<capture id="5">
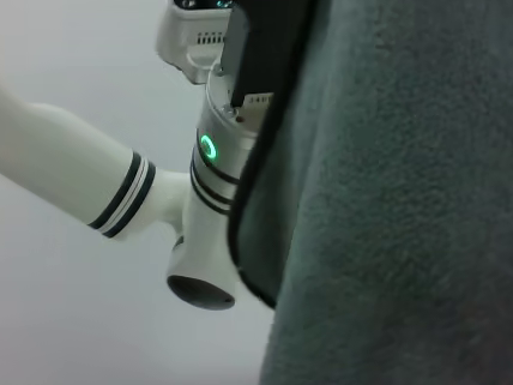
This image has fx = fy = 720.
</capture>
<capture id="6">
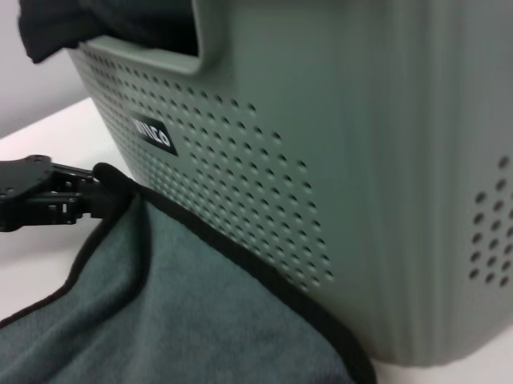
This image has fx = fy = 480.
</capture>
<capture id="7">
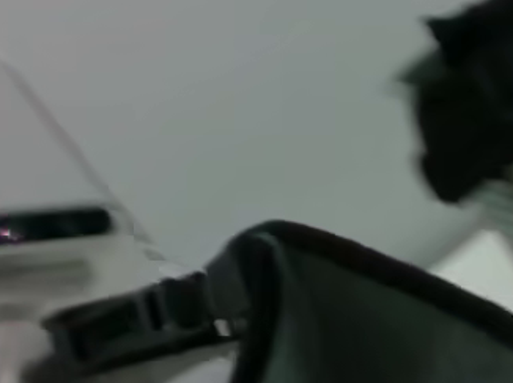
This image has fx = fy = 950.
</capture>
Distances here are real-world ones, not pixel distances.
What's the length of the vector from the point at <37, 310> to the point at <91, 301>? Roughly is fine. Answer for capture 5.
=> approximately 6 cm
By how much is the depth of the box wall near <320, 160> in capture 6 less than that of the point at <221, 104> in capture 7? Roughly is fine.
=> 63 cm
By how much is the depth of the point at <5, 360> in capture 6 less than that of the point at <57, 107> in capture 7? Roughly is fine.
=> 48 cm
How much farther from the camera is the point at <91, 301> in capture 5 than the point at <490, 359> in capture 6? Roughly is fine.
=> 55 cm
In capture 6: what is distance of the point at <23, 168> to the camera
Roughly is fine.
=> approximately 39 cm
